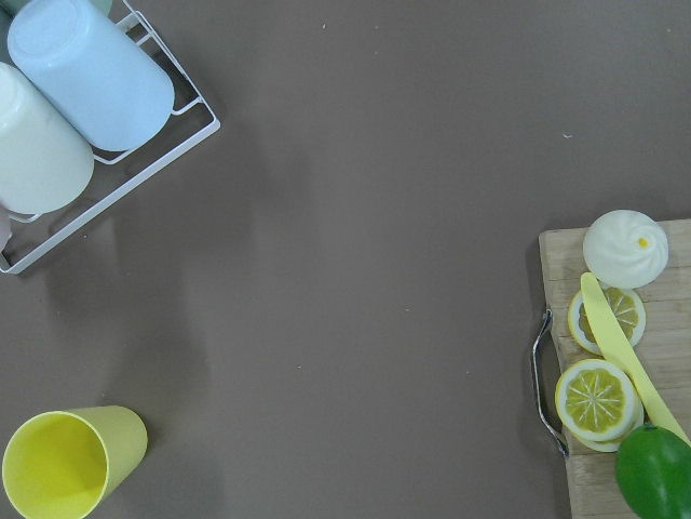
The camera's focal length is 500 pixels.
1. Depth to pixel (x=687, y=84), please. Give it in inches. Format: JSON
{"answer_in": 16.7}
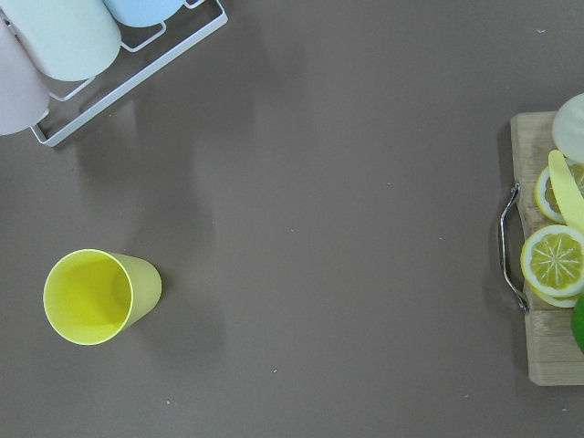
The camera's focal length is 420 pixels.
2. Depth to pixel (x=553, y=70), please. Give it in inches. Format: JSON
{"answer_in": 15.3}
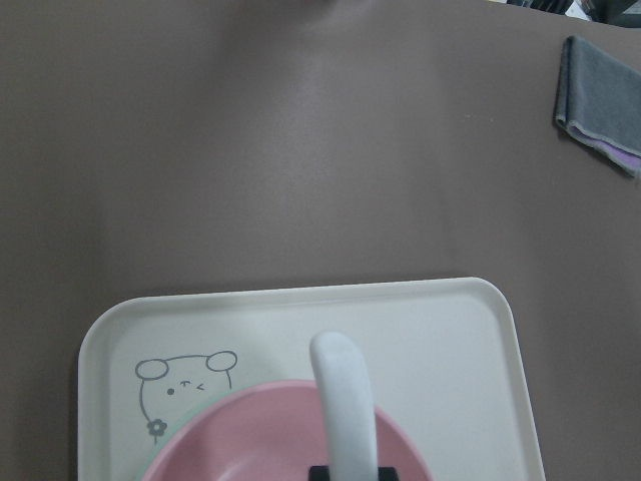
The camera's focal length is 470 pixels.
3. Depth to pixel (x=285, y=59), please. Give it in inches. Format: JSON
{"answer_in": 14.6}
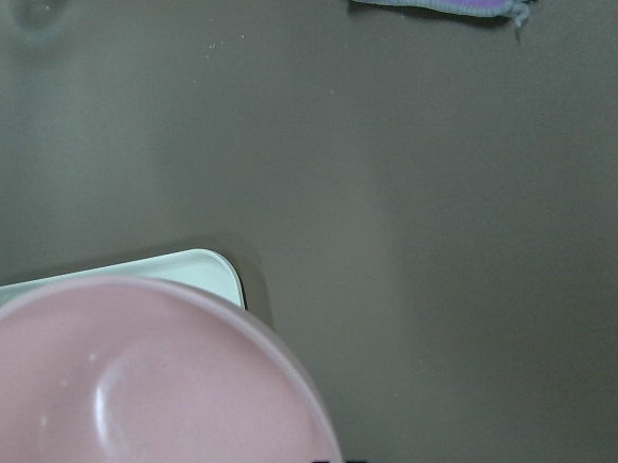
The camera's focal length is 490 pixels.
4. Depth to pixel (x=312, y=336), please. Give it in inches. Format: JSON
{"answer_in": 14.0}
